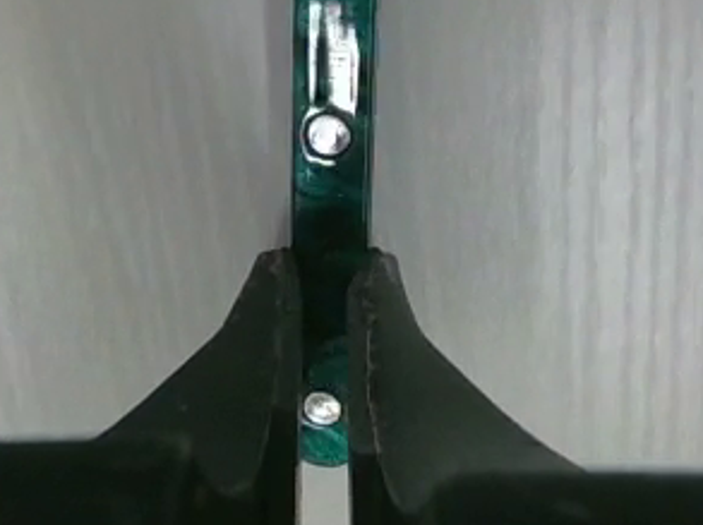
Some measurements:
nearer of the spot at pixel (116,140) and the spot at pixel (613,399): the spot at pixel (116,140)
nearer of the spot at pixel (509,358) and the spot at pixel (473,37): the spot at pixel (473,37)
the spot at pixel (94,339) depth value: 15.5 cm
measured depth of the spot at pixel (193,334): 15.7 cm
